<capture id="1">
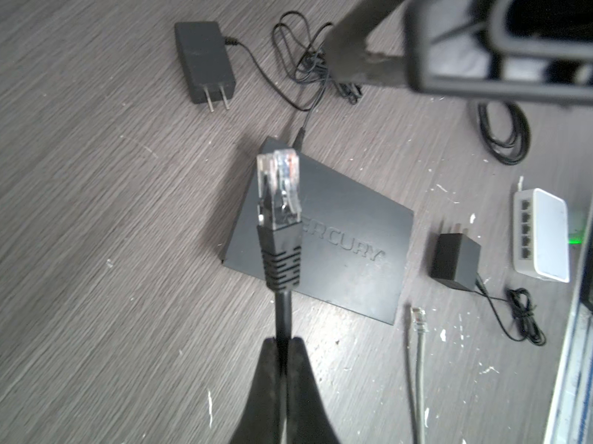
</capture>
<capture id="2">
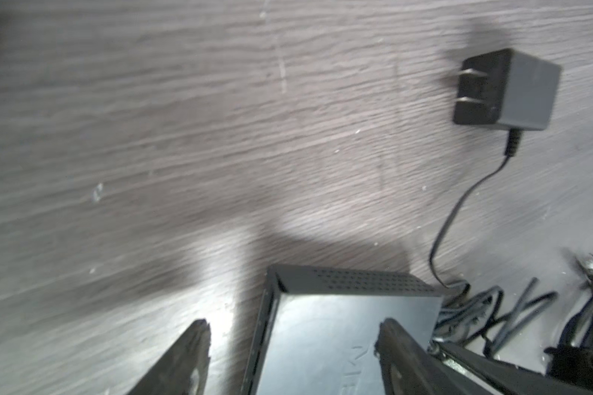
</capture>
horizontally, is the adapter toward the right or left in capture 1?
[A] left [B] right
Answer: [A]
